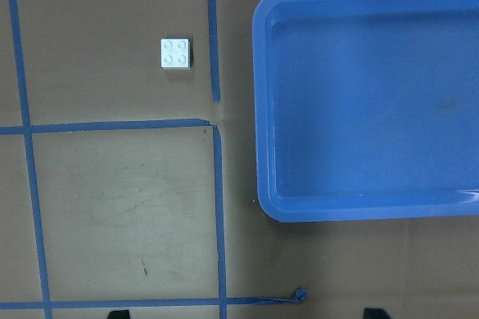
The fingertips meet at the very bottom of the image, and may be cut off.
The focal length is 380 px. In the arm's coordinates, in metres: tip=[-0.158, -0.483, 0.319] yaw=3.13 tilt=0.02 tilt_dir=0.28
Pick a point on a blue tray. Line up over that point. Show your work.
Blue tray: at (367, 69)
Going straight down, the gripper lands at: (236, 191)
Error right in the picture ≈ 0.158 m
Error up in the picture ≈ 0.147 m
Picture right, in the arm's axes = (cos(yaw), sin(yaw)) = (cos(3.13), sin(3.13)) = (-1.000, 0.012)
Picture up, in the arm's axes = (-sin(yaw), cos(yaw)) = (-0.012, -1.000)
Move = error right × picture right + error up × picture up = 0.158 × (-1.000, 0.012) + 0.147 × (-0.012, -1.000) = (-0.160, -0.145) m
Target = tip + move = (-0.158, -0.483) + (-0.160, -0.145) = (-0.318, -0.628) m
Length of the move = √((-0.160)² + (-0.145)²) = 0.216 m
Lined up already (within 0.02 m)? 0.216 ≥ 0.02, so no
